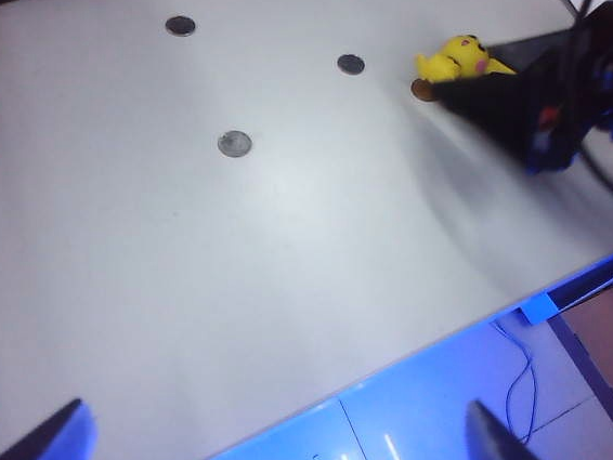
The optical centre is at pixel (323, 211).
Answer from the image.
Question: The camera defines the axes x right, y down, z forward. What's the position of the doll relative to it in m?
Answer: (0.083, -0.099, 0.318)

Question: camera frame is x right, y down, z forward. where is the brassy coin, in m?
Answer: (0.066, -0.080, 0.327)

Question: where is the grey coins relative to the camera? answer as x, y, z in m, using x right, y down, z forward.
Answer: (-0.050, -0.038, 0.282)

